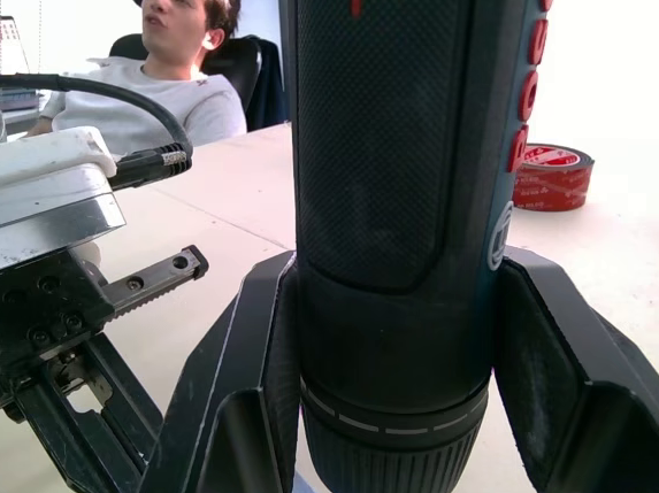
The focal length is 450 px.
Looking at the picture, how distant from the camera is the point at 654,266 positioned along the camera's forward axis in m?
0.359

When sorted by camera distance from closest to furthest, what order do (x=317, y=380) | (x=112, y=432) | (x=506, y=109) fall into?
(x=506, y=109), (x=317, y=380), (x=112, y=432)

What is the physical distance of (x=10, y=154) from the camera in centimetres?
10.3

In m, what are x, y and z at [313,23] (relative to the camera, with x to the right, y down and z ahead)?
(-0.002, -0.031, 0.061)

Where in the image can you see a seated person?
(185,41)

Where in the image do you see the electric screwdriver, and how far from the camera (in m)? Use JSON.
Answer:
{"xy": [408, 145], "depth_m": 0.060}

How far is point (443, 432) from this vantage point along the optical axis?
0.081 metres

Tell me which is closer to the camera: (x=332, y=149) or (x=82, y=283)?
(x=332, y=149)

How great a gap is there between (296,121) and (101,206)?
0.219 feet

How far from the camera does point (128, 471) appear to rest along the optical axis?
4.90 inches

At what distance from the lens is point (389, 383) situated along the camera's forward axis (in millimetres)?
76

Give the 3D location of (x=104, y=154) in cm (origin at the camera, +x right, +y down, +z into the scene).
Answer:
(-5.8, -2.4, 11.5)

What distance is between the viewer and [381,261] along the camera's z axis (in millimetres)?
67

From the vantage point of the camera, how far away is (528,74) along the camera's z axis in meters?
0.060

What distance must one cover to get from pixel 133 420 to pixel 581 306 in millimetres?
129

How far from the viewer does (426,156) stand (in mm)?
60

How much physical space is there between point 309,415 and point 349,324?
29 mm

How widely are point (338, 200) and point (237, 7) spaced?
107.4 centimetres

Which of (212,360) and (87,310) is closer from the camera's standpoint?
(212,360)
